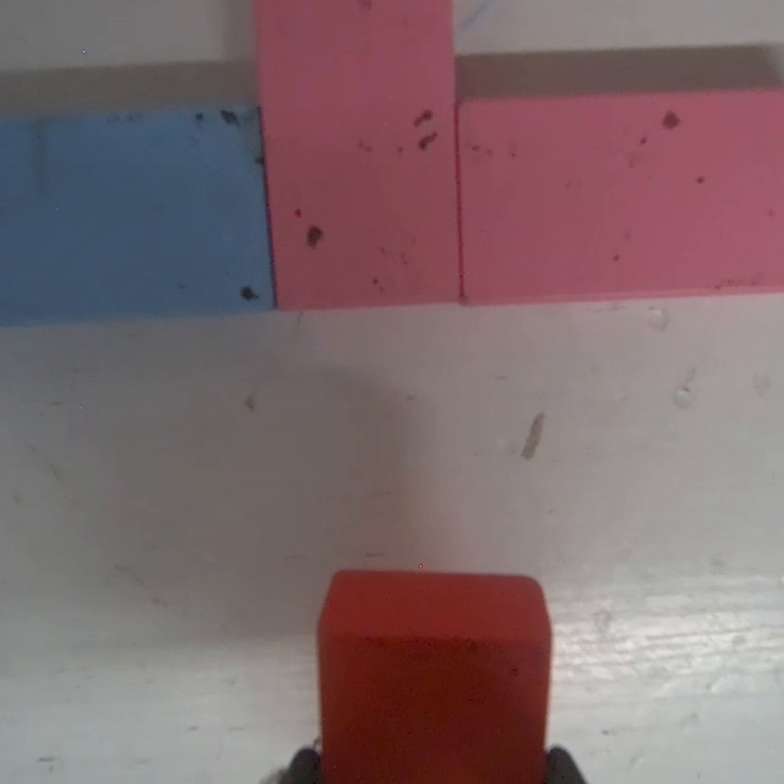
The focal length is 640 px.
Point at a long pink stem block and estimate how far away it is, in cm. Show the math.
Position in the image: (354, 87)
Edge pixels: (257, 86), (455, 80)
Size in the image = √((455 − 257)² + (86 − 80)²) = 198 px
Actual size ≈ 2.8 cm
Depth = focal length × actual size / size in the image = 640 × 2.8 / 198 = 9.1 cm
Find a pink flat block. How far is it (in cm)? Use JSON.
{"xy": [655, 196], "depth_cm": 9.6}
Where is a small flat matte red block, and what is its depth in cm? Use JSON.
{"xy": [433, 668], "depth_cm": 7.8}
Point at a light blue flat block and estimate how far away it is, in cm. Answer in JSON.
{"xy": [63, 215], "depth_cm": 9.4}
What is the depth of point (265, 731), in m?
0.125
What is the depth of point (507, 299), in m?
0.099
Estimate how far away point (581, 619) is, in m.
0.123
